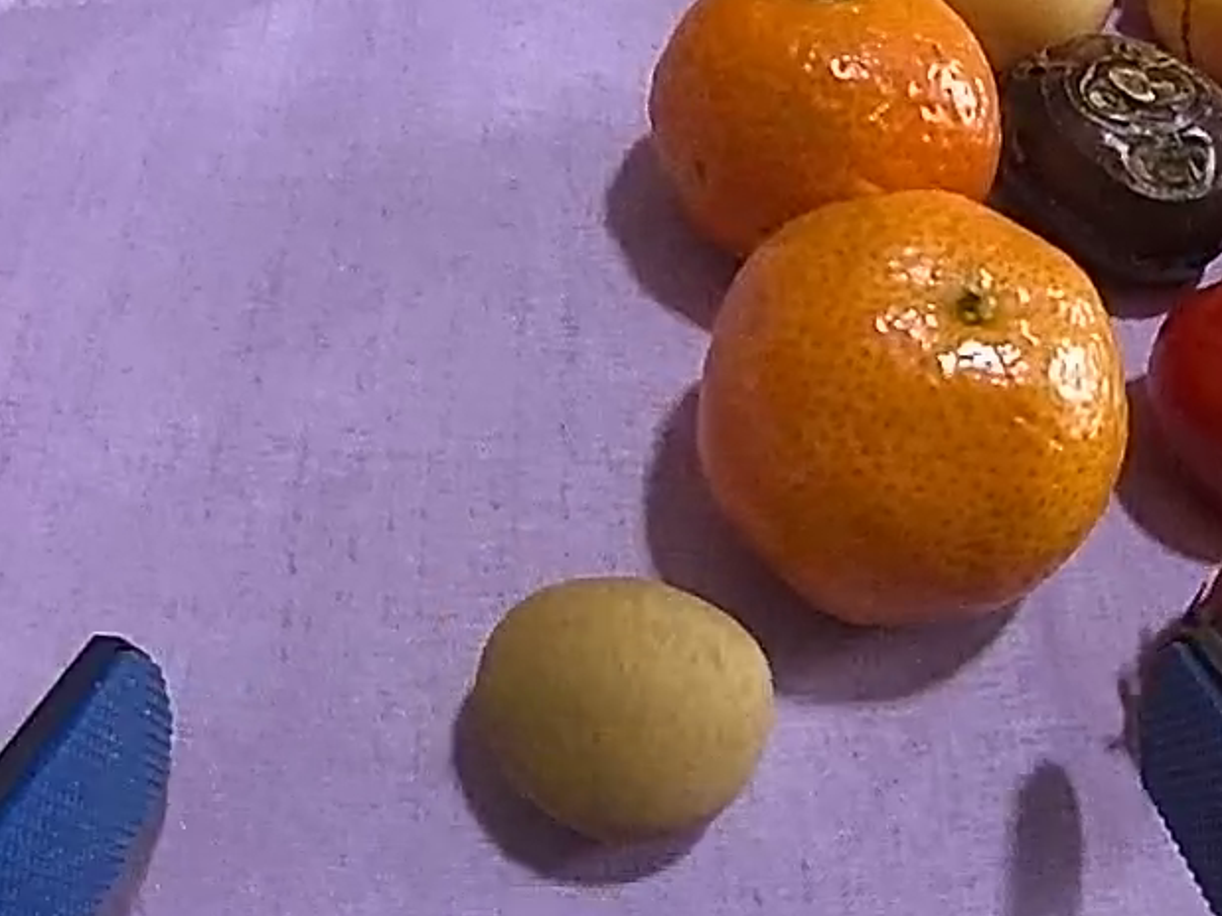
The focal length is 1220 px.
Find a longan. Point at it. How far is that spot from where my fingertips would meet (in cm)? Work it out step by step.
Where the fingertips would meet: at (656, 621), depth ≈ 13.1 cm
Longan: at (624, 707), depth ≈ 11.1 cm
Forward = object depth − fingertip depth = 11.1 − 13.1 = -2.0 cm
Right of the fingertips ≈ -0.3 cm
Down from the fingertips ≈ 0.3 cm
Distance = √(forward² + right² + down²) = √((-2.0)² + (-0.3)² + 0.3²) = 2.0 cm
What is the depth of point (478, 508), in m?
0.143
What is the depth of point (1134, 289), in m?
0.176
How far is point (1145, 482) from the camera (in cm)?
15.5
